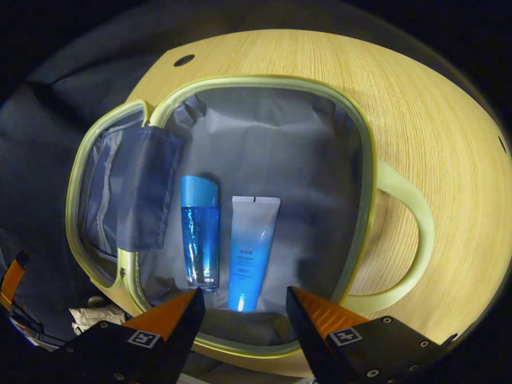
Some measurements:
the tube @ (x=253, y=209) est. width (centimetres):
3.9
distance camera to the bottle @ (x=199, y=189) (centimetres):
18.7
